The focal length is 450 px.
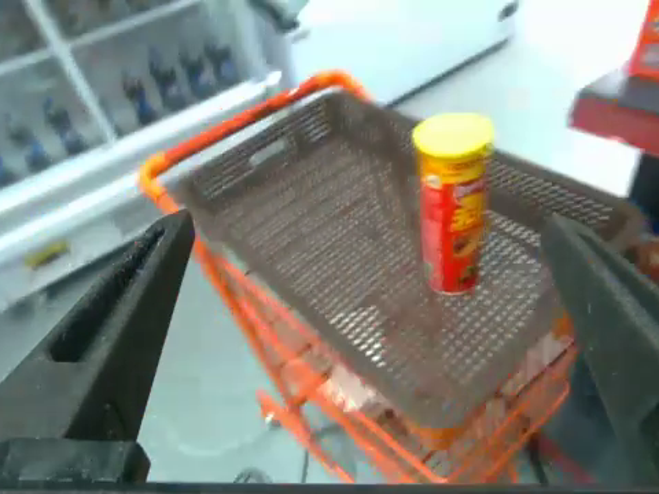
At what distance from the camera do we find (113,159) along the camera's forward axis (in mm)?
1351

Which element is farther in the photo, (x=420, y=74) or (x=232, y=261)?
(x=420, y=74)

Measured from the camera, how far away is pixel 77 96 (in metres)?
1.302

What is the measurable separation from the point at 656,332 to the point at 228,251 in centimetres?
50.1

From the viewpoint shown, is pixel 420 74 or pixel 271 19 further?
pixel 420 74

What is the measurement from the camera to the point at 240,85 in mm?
1460

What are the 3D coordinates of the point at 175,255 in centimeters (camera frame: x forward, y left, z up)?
(11.4, 3.9, -0.2)

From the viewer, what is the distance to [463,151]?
0.386m

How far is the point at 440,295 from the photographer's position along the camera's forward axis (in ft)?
1.735

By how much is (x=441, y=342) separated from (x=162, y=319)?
428 millimetres

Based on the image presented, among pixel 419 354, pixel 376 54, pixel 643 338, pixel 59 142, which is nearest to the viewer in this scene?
pixel 643 338

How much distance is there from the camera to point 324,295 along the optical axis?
1.878ft

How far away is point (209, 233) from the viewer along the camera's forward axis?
1.856 ft

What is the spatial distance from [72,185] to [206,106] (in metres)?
0.464

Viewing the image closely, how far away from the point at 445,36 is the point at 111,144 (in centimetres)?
133.2

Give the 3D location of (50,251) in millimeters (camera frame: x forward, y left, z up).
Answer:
(1381, 853, -14)

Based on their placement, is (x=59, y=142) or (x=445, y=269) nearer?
(x=445, y=269)

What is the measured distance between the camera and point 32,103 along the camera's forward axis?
4.087 feet

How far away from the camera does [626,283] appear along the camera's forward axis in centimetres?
9.7

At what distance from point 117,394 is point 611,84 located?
653 mm

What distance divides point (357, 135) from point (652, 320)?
0.660 meters

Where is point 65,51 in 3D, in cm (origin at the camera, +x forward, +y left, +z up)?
(120.2, 70.0, 51.8)

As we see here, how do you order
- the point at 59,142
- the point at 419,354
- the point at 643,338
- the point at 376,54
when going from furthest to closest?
the point at 376,54 → the point at 59,142 → the point at 419,354 → the point at 643,338
